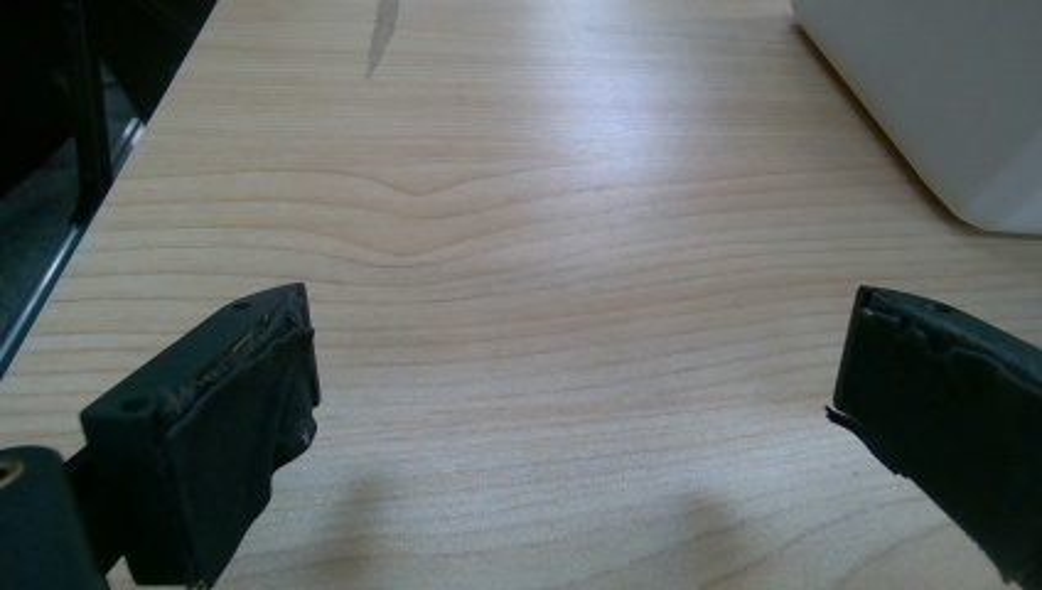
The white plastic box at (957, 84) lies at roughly 6.4 inches from the camera.
